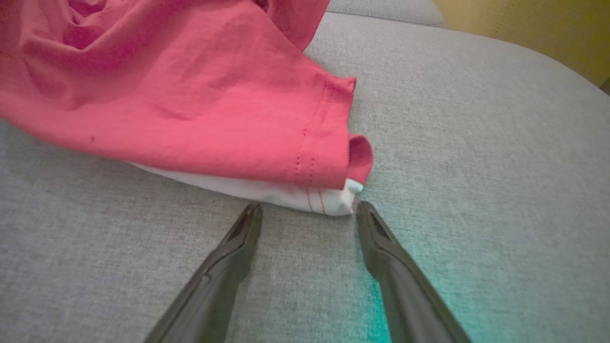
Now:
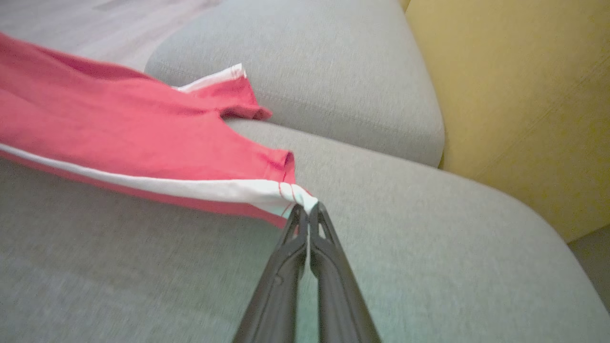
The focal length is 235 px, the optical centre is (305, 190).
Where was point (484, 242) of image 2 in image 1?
[489, 45]
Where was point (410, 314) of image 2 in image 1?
[441, 58]
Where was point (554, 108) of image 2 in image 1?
out of view
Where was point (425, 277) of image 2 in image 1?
[448, 50]
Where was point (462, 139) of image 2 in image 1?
[460, 22]
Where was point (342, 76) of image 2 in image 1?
out of view
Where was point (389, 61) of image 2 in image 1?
out of view
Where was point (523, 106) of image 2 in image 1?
out of view
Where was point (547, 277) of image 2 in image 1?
[545, 64]
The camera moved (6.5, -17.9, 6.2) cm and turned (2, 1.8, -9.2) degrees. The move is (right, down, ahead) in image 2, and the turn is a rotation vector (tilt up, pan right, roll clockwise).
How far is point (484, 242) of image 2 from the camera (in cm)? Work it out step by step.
Same point in image 1: (489, 45)
Lens distortion: too large to triangulate
Depth by eye: about 22.3 cm
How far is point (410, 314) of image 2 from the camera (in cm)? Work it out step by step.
Same point in image 1: (441, 58)
Lens distortion: small
Corrected for the turn = (441, 58) rotated by (-2, -1.8, 9.2) degrees = (447, 93)
Parallax in y = 93 - 314 = -221 px
Pixels from centre = 93 - 190 = -97 px
Depth = (focal length * move down - pixels from centre * move ahead) / parallax = (235 * (-17.9) - (-97) * 6.2) / (-221) = (-4206.5 - (-601.4)) / (-221) = -3605.1 / (-221) = 16.3 cm
